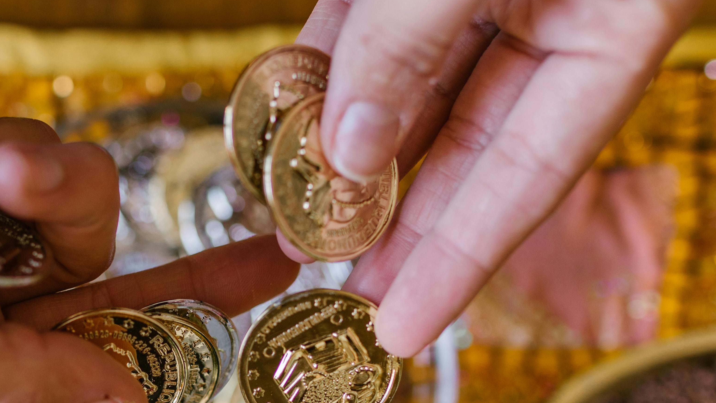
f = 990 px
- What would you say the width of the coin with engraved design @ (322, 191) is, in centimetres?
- 4.0 cm
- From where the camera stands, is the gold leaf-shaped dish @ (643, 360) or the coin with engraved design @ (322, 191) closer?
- The coin with engraved design
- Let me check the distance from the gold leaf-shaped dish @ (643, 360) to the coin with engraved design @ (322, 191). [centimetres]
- 16.6 cm
